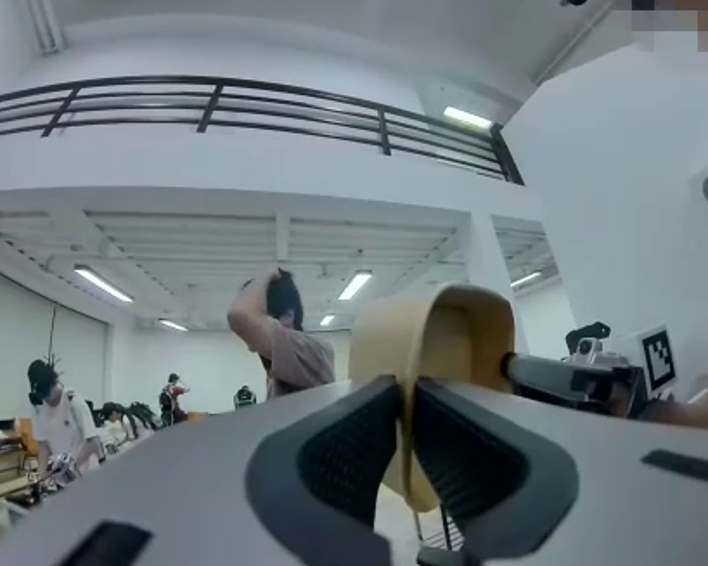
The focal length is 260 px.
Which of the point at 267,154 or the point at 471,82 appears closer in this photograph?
the point at 267,154

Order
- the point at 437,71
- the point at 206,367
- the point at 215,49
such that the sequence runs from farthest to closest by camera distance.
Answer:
the point at 206,367
the point at 437,71
the point at 215,49

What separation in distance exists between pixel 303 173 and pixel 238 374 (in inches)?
191.53

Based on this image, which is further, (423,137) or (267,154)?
(423,137)

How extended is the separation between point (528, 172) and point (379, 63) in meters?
2.348

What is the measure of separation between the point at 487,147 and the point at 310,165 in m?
2.224

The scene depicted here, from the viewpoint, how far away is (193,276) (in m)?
3.230

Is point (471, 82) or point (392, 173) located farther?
point (471, 82)

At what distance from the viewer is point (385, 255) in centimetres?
319.3

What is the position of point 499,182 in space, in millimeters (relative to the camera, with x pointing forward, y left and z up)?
(2107, -1355, 943)

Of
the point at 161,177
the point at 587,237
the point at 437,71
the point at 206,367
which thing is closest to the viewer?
the point at 161,177

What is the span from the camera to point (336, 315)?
540.1 centimetres

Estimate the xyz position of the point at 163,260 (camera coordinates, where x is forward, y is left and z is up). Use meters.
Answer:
(2.741, 2.181, 0.211)

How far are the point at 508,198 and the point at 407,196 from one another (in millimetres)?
1098

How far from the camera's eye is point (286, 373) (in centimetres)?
71.1

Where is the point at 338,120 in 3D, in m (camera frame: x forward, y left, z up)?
(2.092, 0.178, 1.440)

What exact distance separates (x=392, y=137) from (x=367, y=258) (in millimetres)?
1488

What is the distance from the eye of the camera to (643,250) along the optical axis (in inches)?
47.39

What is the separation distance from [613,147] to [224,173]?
9.456 ft

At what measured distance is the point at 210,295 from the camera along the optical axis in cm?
391.3

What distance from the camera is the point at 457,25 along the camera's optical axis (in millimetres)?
2606

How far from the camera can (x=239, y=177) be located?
58.95 inches

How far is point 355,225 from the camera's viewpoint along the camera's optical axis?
2.447 meters
